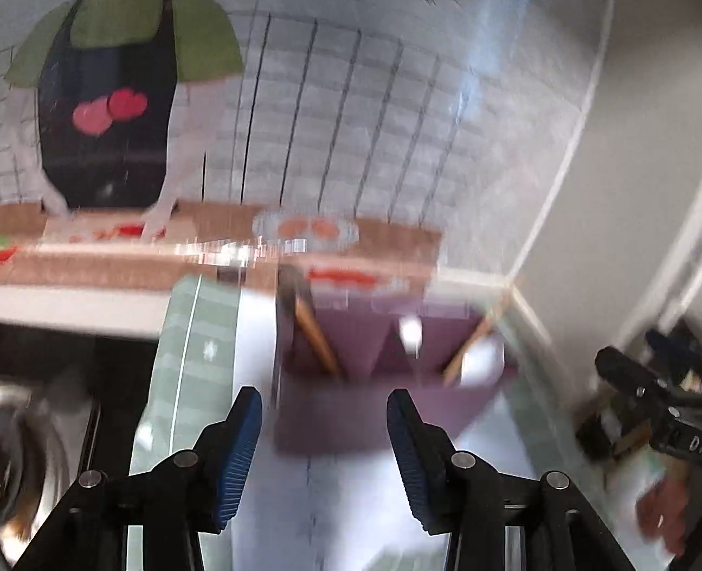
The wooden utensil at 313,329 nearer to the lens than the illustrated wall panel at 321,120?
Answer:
Yep
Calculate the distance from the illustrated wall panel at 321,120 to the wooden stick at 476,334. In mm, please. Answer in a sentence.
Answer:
The direct distance between the illustrated wall panel at 321,120 and the wooden stick at 476,334 works out to 244 mm.
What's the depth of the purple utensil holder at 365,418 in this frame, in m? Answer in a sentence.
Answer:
The z-distance from the camera to the purple utensil holder at 365,418 is 0.220 m.
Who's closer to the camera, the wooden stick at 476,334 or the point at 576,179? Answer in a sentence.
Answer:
Between the wooden stick at 476,334 and the point at 576,179, the one closer to the camera is the wooden stick at 476,334.
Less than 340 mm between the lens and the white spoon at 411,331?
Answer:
Yep
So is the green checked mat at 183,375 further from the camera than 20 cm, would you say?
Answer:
Yep
